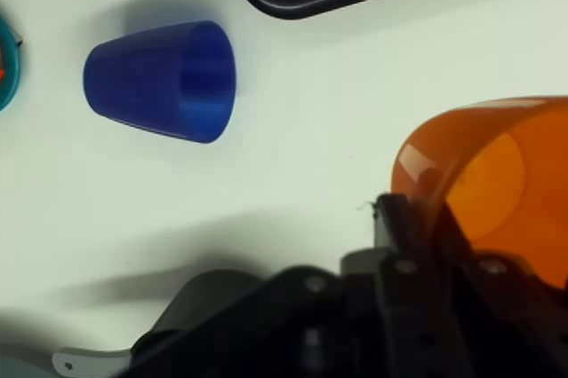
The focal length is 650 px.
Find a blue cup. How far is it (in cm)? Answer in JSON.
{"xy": [161, 76], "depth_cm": 38.6}
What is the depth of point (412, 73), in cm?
43.0
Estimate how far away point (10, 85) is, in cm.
46.2
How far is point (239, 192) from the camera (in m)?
0.488
